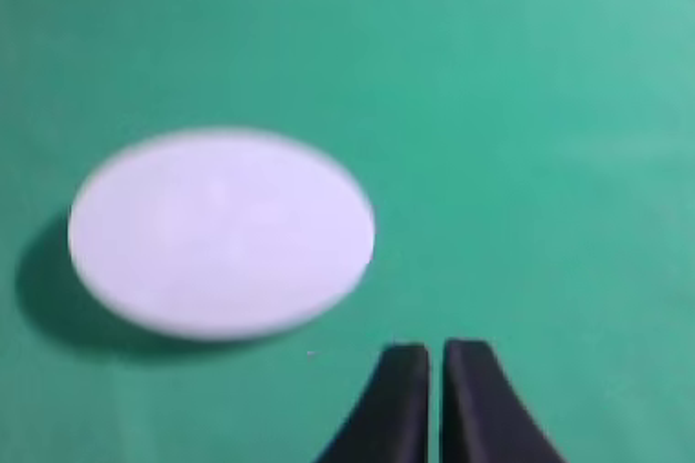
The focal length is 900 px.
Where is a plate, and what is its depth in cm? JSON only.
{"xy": [224, 233], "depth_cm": 35.9}
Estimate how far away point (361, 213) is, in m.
0.378
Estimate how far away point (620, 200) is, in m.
0.393
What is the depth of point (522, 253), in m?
0.365
